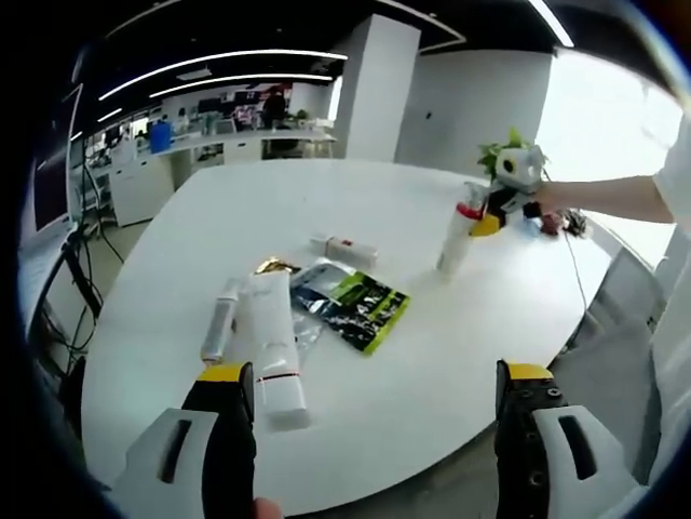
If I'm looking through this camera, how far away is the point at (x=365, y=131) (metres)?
2.454m, roughly.
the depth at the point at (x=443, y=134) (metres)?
It's roughly 2.612m from the lens.
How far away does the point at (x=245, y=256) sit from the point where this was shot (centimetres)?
Close to 34.0cm.
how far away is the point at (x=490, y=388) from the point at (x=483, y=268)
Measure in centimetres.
approx 27.2cm
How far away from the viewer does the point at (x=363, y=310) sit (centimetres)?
Roughly 28.7cm.
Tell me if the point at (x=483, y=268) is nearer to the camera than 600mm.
Yes.
